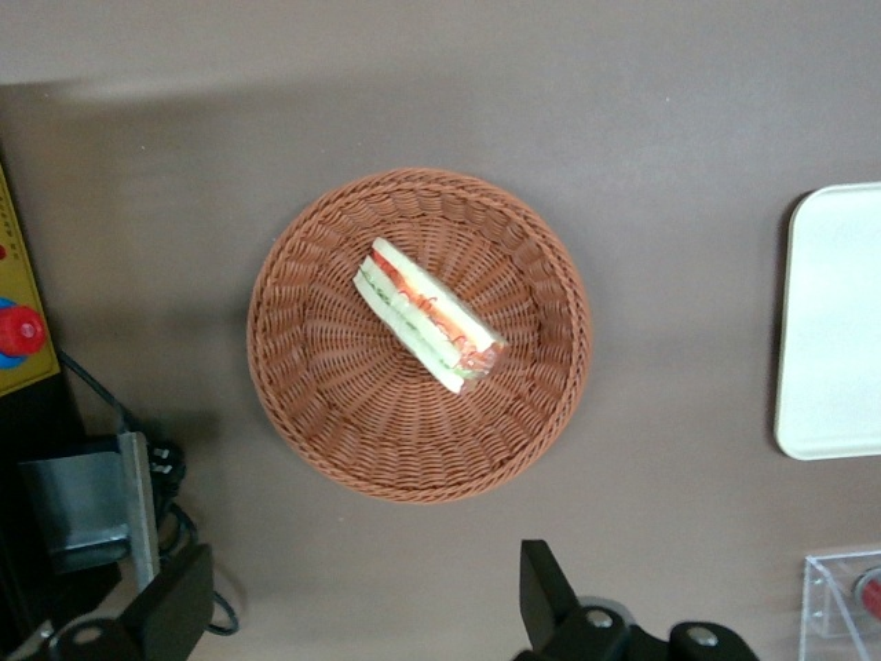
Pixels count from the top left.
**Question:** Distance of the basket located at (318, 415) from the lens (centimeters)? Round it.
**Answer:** 50cm or so.

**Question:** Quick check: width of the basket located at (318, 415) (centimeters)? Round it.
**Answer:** Maybe 29cm.

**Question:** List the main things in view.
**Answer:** Wicker basket, sandwich, white tray, red buttons, cables, black gripper parts

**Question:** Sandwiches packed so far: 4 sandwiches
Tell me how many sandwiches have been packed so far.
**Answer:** 4 sandwiches

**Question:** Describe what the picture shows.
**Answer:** A sandwich lies in a round wicker basket on a grey surface, with a pale tray to the right, a red button on a yellow panel to the left, and black gripper parts along the bottom edge.

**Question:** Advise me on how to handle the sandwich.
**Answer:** Grip it gently across its narrow width so the soft bread and filling don't get squashed.

